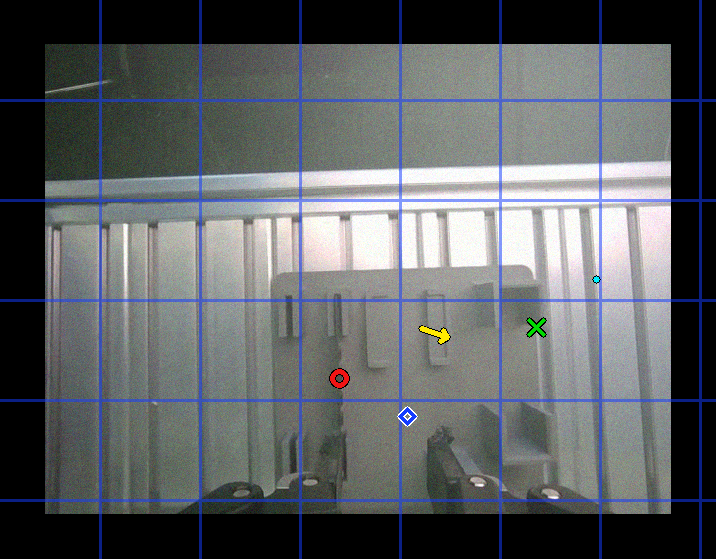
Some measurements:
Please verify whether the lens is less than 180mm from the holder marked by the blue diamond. no
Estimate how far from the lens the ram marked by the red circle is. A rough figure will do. approx. 299mm
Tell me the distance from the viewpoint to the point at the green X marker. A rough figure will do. approx. 315mm
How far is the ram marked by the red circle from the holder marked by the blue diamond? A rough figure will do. approx. 61mm
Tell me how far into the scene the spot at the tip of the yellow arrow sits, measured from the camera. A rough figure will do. approx. 295mm
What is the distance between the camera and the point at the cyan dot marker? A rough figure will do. approx. 316mm
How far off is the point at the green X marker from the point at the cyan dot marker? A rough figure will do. approx. 63mm
